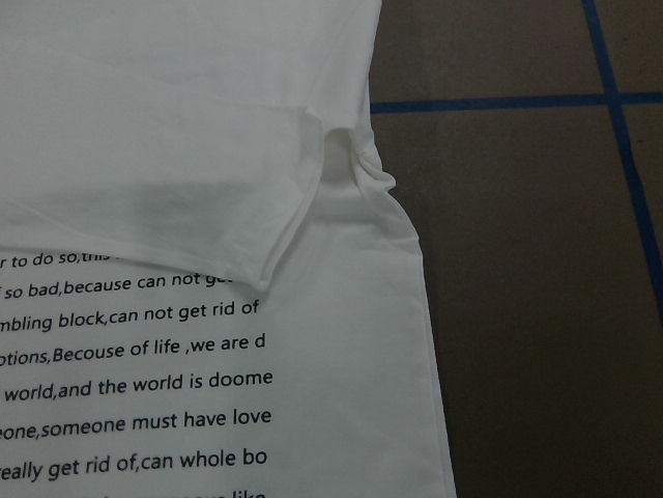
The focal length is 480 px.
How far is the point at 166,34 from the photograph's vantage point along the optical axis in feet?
1.316

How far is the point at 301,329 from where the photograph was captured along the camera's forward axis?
0.306 meters

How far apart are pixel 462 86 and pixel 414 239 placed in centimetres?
13.6

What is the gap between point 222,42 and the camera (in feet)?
1.296

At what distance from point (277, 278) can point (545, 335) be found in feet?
0.571

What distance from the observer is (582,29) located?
0.384 m

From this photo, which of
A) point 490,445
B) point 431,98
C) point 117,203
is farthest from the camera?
point 431,98

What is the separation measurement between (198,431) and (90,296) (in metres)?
0.117

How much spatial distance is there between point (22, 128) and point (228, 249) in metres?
0.202

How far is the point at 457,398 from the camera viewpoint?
0.287m

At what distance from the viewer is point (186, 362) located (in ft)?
0.990

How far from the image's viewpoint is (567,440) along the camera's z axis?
0.276m

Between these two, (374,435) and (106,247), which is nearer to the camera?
(374,435)

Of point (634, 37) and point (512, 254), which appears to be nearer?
point (512, 254)

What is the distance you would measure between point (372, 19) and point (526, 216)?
187 mm

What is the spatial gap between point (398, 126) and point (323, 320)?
0.517 ft

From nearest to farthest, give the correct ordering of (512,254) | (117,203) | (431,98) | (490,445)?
(490,445) < (512,254) < (117,203) < (431,98)

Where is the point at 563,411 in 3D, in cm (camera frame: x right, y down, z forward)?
(13.6, 9.6, 28.2)

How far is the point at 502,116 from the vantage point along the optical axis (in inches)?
14.09

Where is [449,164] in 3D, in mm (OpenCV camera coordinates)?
(84, -60, 346)

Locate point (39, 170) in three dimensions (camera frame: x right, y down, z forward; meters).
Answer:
(-0.218, -0.057, 0.356)

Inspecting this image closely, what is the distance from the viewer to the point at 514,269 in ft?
1.032

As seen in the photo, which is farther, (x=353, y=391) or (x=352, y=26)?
(x=352, y=26)
